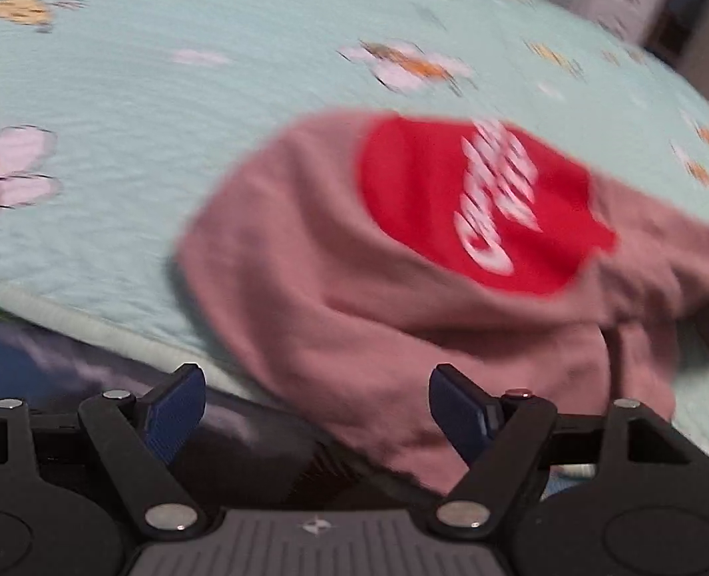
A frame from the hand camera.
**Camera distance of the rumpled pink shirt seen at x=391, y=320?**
The rumpled pink shirt seen at x=391, y=320 sits about 22.5 cm away.

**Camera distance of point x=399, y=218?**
Point x=399, y=218 sits about 24.5 cm away.

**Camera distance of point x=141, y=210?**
Point x=141, y=210 sits about 25.6 cm away.

